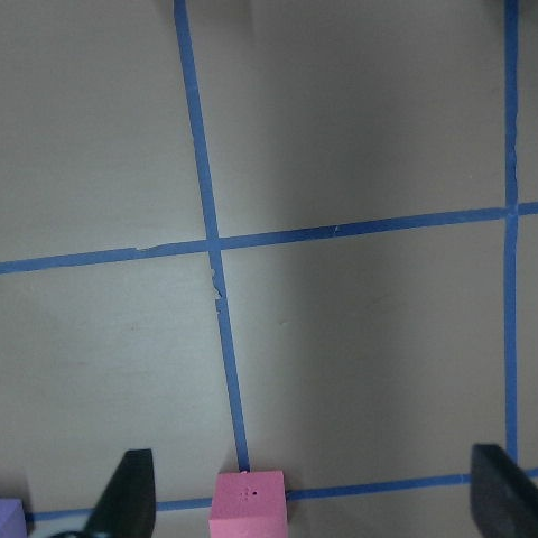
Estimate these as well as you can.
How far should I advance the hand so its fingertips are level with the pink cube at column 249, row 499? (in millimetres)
270 mm along the approach axis.
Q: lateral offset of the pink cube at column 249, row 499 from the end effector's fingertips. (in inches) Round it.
1 in to the left or so.
